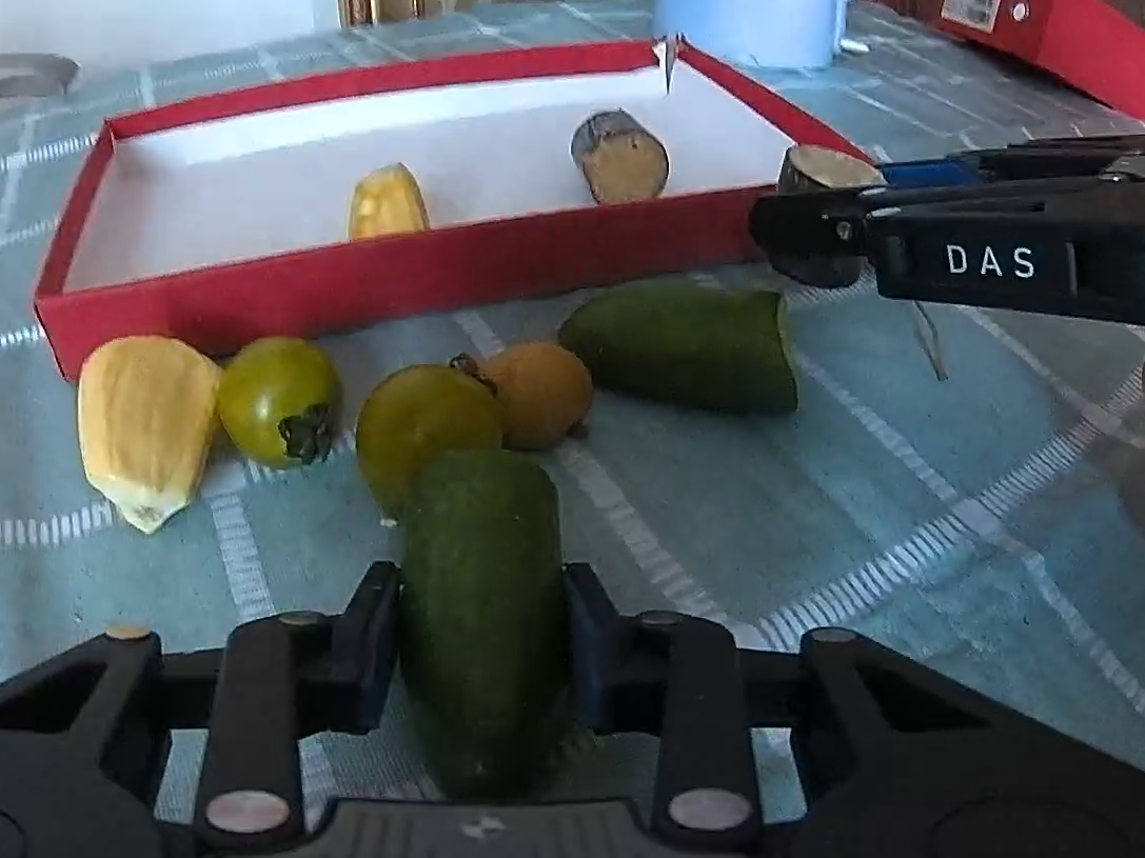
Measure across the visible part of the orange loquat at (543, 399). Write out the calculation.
Physical span ~ 2.8 cm
Edge pixels: (521, 342), (560, 440)
Span in the image = sqrt((560 - 521)**2 + (440 - 342)**2) = 105 px
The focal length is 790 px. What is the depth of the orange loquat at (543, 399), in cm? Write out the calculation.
Distance from the camera = focal length * physical span / span in the image = 790 * 2.8 / 105 = 21.1 cm
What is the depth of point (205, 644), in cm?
16.4
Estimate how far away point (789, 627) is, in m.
0.165
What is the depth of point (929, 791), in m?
0.057
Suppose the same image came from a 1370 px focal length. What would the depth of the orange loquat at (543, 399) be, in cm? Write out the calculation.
Distance from the camera = focal length * physical span / span in the image = 1370 * 2.8 / 105 = 36.5 cm
